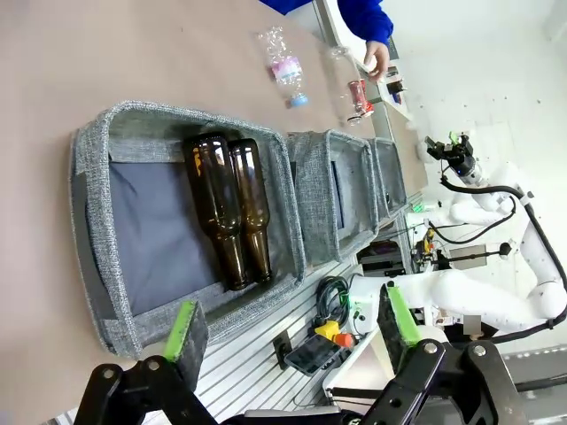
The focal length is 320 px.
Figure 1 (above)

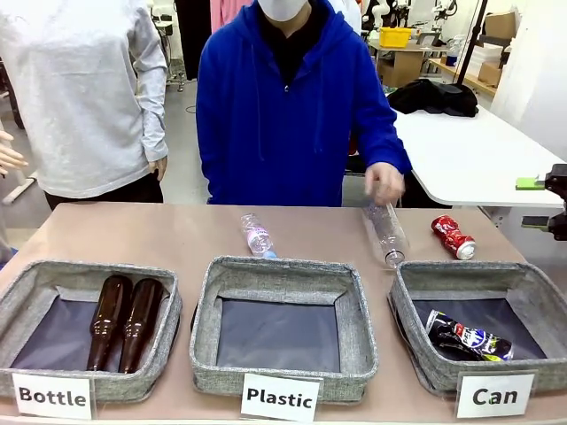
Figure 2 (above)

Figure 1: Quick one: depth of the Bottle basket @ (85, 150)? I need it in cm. 23.4 cm
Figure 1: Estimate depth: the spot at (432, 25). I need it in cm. 221.4 cm
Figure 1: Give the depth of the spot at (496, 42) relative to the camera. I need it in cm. 210.5 cm
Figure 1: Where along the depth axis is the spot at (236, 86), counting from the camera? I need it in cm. 49.6 cm
